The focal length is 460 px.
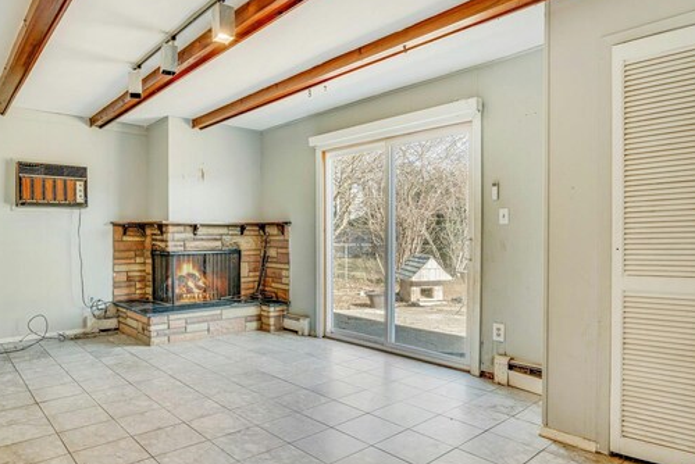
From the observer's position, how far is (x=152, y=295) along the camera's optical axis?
18.1 ft

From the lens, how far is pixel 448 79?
412 cm

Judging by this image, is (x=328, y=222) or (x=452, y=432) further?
(x=328, y=222)

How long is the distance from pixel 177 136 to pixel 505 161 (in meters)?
3.68

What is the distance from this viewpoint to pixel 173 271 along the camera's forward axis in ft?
17.1

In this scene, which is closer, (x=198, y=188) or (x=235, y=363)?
(x=235, y=363)

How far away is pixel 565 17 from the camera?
273 centimetres

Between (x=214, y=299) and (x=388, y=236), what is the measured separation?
238 centimetres

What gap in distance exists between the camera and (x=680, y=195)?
7.81ft

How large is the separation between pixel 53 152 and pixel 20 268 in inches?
53.5

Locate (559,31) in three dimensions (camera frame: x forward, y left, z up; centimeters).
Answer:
(275, -120, 115)

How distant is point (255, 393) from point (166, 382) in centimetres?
78

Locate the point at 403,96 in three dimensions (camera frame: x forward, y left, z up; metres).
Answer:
(4.46, -0.53, 1.29)

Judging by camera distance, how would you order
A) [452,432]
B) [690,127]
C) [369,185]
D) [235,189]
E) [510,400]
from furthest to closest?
[235,189]
[369,185]
[510,400]
[452,432]
[690,127]

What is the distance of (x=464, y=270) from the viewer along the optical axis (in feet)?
13.3

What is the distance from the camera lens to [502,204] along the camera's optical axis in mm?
3773

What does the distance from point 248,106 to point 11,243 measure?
2990 mm

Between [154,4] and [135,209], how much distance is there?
11.4 ft

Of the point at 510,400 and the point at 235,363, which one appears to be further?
the point at 235,363

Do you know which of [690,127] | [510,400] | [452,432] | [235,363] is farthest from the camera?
[235,363]

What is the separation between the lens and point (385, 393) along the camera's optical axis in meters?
3.42

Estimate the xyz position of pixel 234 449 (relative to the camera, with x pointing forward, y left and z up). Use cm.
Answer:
(249, 63, -120)

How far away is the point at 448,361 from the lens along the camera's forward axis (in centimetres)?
413
